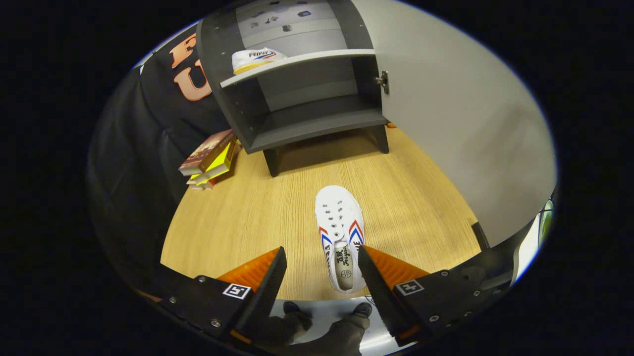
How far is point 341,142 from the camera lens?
47.5cm

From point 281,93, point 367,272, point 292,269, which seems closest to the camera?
point 367,272

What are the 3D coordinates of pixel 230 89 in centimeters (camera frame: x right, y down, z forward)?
(-20.5, -24.4, 25.8)

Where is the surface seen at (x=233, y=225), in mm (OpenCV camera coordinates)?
(-218, 116, 344)

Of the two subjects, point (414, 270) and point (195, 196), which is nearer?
point (414, 270)

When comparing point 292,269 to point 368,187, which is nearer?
point 292,269

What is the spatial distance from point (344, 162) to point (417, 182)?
0.619ft

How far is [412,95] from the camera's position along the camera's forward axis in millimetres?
180

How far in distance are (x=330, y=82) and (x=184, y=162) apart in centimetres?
63.3

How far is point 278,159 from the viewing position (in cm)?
48.5

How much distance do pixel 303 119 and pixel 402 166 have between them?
0.928ft

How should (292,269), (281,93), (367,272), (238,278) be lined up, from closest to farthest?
(238,278) → (367,272) → (292,269) → (281,93)

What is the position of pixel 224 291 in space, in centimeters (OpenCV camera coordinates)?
(-5.5, 7.0, 5.8)

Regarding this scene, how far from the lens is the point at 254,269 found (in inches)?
3.93

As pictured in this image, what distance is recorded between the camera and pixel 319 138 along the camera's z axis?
51.5cm

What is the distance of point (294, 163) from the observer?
0.450m

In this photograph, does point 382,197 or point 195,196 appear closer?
point 382,197

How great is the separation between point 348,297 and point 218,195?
0.472 m

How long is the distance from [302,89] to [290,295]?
65.0 cm

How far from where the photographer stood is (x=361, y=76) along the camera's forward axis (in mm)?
367

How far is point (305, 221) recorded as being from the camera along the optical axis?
0.316 m

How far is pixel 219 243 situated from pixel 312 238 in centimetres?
23.9

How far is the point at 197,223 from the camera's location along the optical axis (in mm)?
373
